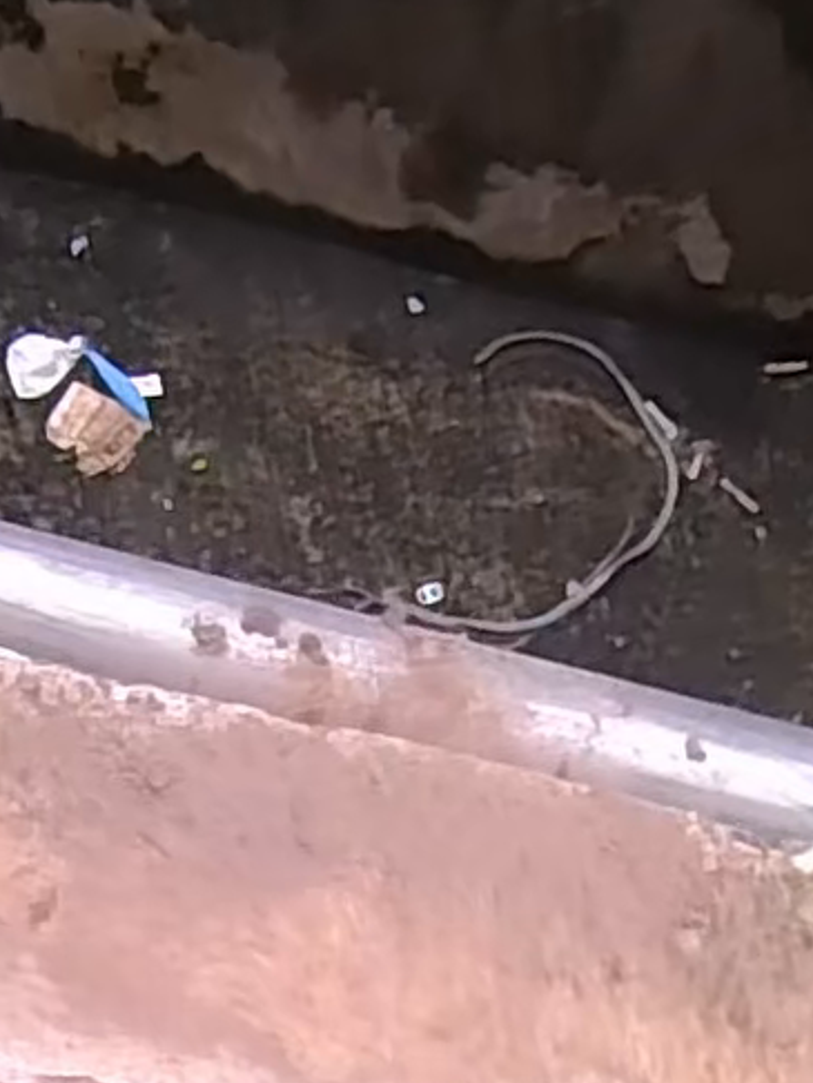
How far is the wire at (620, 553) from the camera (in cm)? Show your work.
Edge pixels: (592, 342), (503, 638)
True size: about 30.2 cm
Size in the image = sqrt((592 - 503)^2 + (638 - 342)^2) = 309 px
Focal length: about 1390 px
Distance = focal length * true size / size in the image = 1390 * 30.2 / 309 = 135.9 cm
